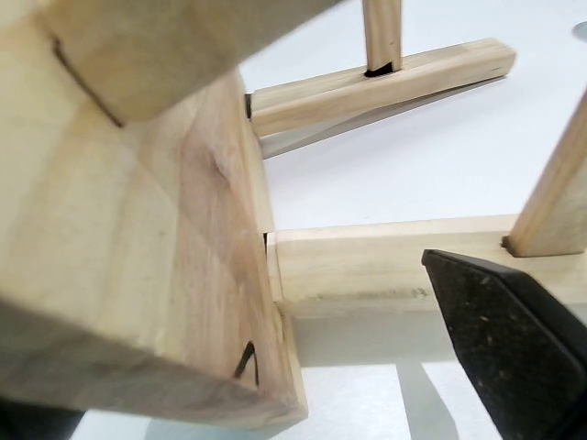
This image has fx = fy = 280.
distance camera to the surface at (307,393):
5 in.
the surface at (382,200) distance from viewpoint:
7 in.
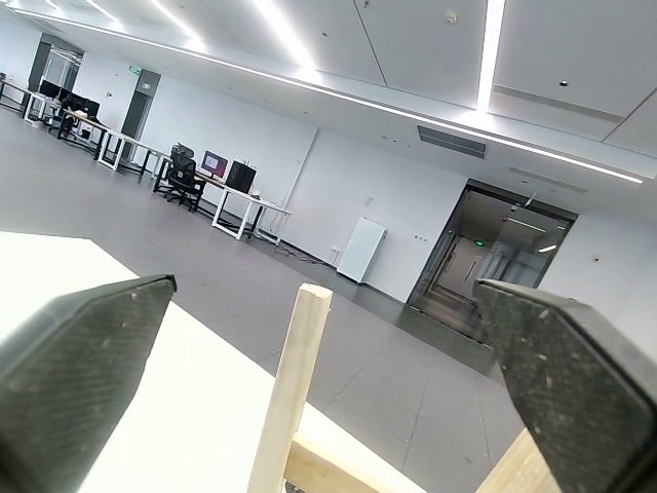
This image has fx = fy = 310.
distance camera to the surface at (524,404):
3 in.
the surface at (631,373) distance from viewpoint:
2 in.
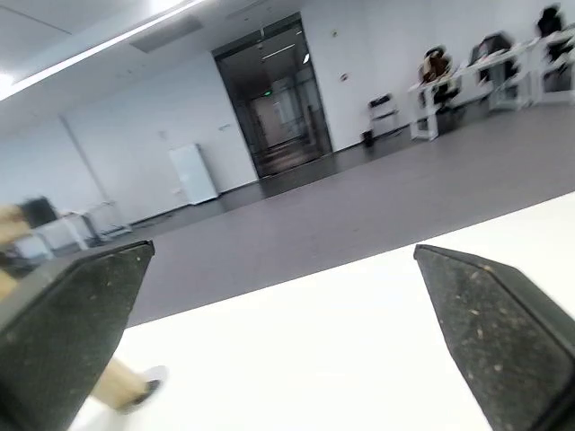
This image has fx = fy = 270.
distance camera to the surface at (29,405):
2 in.
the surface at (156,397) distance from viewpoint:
12 in.
